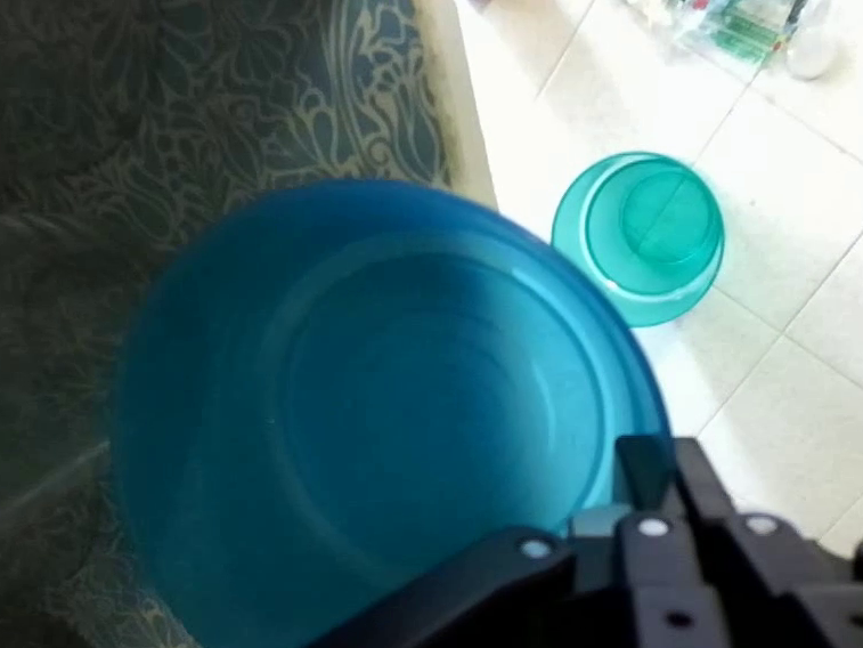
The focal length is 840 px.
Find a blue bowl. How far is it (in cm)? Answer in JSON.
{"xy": [389, 383], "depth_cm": 19.0}
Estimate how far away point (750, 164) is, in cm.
51.5
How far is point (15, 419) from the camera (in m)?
0.196
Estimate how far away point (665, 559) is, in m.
0.118
